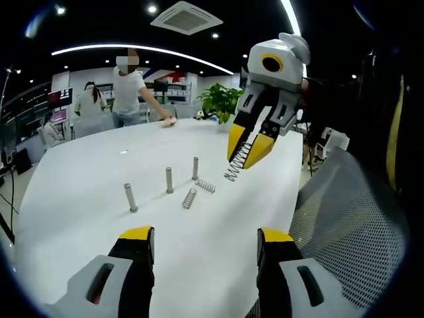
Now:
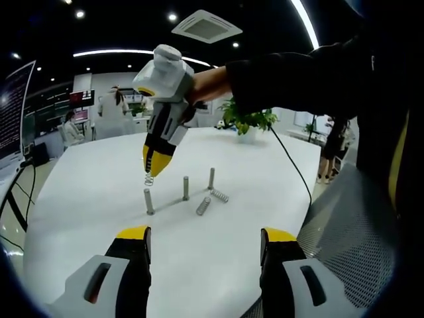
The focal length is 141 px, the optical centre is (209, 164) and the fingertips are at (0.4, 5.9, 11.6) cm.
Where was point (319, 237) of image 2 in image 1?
[311, 225]
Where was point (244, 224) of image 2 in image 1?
[234, 215]
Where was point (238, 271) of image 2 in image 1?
[233, 266]
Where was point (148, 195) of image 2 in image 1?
[129, 190]
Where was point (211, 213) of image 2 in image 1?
[198, 205]
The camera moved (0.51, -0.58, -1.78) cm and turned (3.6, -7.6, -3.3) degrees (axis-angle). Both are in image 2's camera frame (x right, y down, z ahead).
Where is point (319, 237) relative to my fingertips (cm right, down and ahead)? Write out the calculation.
Match in image 1: (311, 225)
Lens distortion: too large to triangulate
Estimated depth ≈ 17.3 cm
Right of the camera ≈ 20.6 cm
Down from the camera ≈ 13.5 cm
Offset = (right, down, depth) - fingertips = (20.6, 13.5, 17.3) - (0.4, 5.9, 11.6) = (20.2, 7.6, 5.7) cm
Between the fingers? no
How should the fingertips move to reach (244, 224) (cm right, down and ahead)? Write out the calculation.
Match in image 1: (234, 215)
Lens distortion: small
Corrected for the turn = (234, 215) rotated by (-3.6, 7.6, 3.3) degrees = (251, 229)
Shift in x = 251 - 244 = 7 px, too small to triangulate
Estimated depth ≈ 25.5 cm
Right of the camera ≈ 7.1 cm
Down from the camera ≈ 12.0 cm
Offset = (right, down, depth) - fingertips = (7.1, 12.0, 25.5) - (0.4, 5.9, 11.6) = (6.7, 6.1, 13.9) cm
Between the fingers? no
